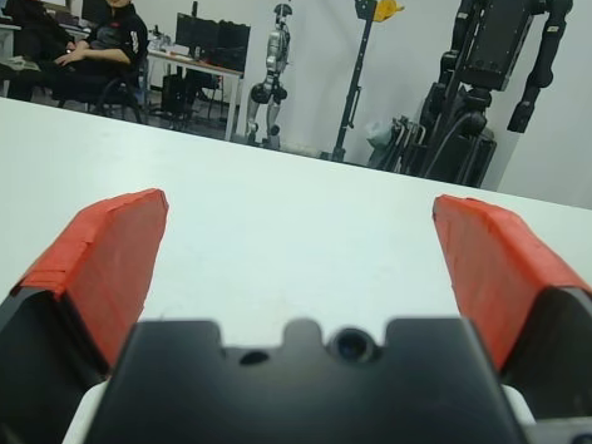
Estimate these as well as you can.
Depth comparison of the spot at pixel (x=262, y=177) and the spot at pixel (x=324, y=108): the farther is the spot at pixel (x=324, y=108).
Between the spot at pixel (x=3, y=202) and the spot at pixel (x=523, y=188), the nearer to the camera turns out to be the spot at pixel (x=3, y=202).
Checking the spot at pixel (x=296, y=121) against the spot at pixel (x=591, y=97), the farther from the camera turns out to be the spot at pixel (x=296, y=121).
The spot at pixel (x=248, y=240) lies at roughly 0.33 m from the camera.
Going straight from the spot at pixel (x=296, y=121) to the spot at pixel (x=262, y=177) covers 2.91 m.
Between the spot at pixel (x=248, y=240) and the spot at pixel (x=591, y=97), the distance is 3.09 m.
